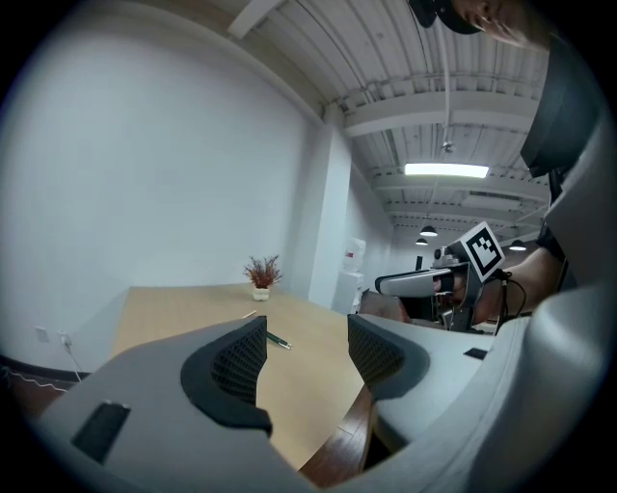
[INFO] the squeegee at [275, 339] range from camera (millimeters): 479
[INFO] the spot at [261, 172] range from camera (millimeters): 1089
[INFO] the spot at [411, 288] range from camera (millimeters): 164
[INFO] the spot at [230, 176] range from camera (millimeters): 911
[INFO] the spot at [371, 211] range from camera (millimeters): 3292
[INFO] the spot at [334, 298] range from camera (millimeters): 1868
